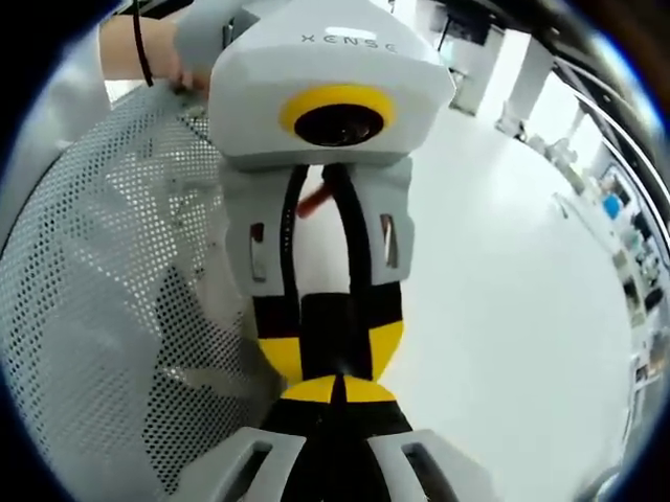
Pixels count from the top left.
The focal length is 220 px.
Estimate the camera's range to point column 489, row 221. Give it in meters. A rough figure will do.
0.23
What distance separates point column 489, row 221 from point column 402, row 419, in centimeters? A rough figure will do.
27
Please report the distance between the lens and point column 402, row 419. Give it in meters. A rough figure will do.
0.06
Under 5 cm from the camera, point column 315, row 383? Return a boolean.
False
